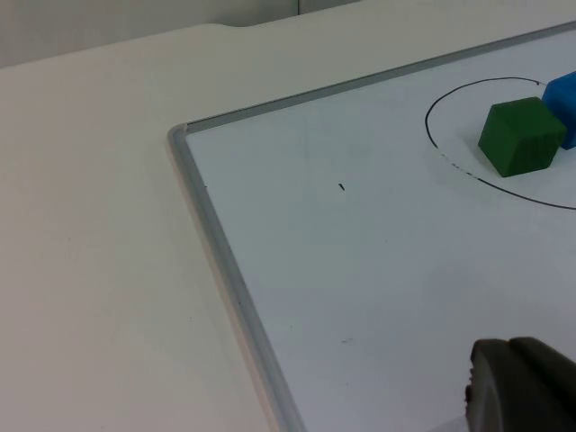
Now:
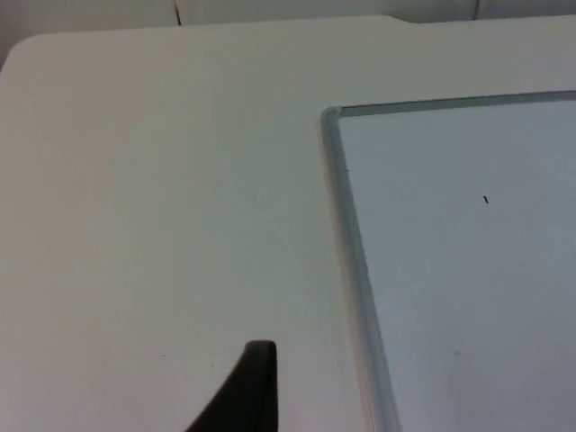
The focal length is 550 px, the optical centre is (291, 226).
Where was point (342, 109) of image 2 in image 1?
[188, 125]
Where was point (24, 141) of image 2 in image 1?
out of view
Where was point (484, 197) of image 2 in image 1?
[340, 185]
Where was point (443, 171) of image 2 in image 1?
[297, 168]
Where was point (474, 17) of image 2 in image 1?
[298, 13]
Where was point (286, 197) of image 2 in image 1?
[148, 227]
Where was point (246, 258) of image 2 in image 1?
[117, 301]
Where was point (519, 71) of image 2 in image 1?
[347, 58]
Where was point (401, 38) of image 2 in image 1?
[232, 44]
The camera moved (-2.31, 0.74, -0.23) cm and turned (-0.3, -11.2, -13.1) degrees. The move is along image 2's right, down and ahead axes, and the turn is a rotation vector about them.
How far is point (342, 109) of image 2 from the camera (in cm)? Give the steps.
Same point in image 1: (188, 125)
Lens distortion: small
Without the rotation = (188, 125) rotated by (0.3, 11.2, 13.1) degrees = (321, 115)
Disparity in x = 321 − 342 = -21 px
Pixels from centre = 321 − 291 = 30 px
Depth = (focal length × move right − pixels from centre × move ahead) / disparity = (550 × (-2.31) − 30 × (-0.23)) / (-21) = (-1270.5 − (-6.9)) / (-21) = -1263.6 / (-21) = 60.2 cm
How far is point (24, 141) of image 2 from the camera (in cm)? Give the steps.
Same point in image 1: out of view, so can't triangulate
Estimated depth ≈ 57.5 cm
